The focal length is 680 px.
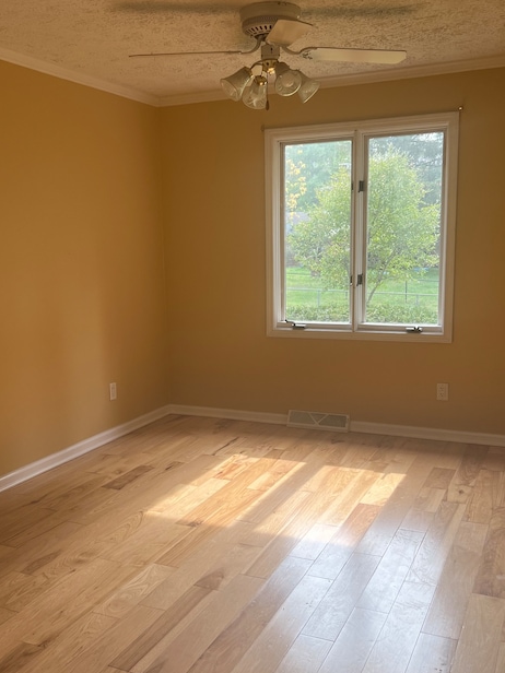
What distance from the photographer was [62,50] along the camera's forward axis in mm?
3863

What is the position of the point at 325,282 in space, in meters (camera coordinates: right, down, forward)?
(0.53, -0.40, 5.02)

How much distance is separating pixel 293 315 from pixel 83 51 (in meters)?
2.31

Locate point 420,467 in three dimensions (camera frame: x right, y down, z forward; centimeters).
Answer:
(104, 81, 422)

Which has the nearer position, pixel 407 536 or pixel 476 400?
pixel 407 536

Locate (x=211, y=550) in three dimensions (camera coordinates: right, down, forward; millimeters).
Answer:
(-190, 993, 3123)

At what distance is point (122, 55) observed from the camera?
13.1ft

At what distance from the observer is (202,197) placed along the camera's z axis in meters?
5.30

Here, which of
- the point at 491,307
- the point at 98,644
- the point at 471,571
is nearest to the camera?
the point at 98,644

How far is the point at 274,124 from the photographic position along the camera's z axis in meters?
4.98

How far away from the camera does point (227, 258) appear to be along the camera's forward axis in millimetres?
5268

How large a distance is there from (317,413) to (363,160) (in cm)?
186

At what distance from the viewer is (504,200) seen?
443cm

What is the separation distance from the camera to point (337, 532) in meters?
3.31

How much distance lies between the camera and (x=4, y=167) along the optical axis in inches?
153

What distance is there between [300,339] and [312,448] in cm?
89

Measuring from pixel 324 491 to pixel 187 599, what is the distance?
1.35 metres

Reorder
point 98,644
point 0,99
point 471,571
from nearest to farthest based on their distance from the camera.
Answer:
point 98,644 → point 471,571 → point 0,99

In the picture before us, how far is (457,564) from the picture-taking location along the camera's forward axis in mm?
2963

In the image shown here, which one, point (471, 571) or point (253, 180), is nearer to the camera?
point (471, 571)

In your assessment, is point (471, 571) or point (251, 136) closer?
point (471, 571)

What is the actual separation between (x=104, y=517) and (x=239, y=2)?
259 centimetres

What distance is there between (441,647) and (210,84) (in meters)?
3.94
